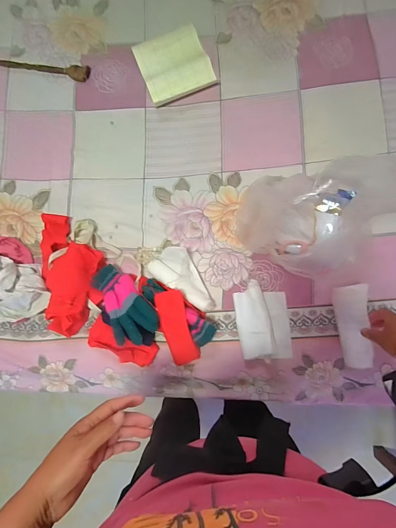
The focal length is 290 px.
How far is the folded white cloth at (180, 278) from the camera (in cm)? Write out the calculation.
Edges: (147, 264), (215, 308)
Actual span ~ 18.8 cm
Apparent span = sqrt((215 - 147)**2 + (308 - 264)**2) = 81 px
Distance from the camera = focal length * actual span / apparent span = 290 * 18.8 / 81 = 67.3 cm
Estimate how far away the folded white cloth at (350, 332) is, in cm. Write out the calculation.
Edges: (349, 285), (356, 369)
Actual span ~ 16.9 cm
Apparent span = sqrt((356 - 349)**2 + (369 - 285)**2) = 84 px
Distance from the camera = focal length * actual span / apparent span = 290 * 16.9 / 84 = 58.3 cm
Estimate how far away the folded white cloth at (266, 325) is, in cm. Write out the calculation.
Edges: (254, 280), (264, 358)
Actual span ~ 17.7 cm
Apparent span = sqrt((264 - 254)**2 + (358 - 280)**2) = 79 px
Distance from the camera = focal length * actual span / apparent span = 290 * 17.7 / 79 = 65.0 cm
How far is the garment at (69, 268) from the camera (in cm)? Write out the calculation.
Edges: (64, 215), (70, 337)
Actual span ~ 28.4 cm
Apparent span = sqrt((70 - 64)**2 + (337 - 215)**2) = 122 px
Distance from the camera = focal length * actual span / apparent span = 290 * 28.4 / 122 = 67.5 cm
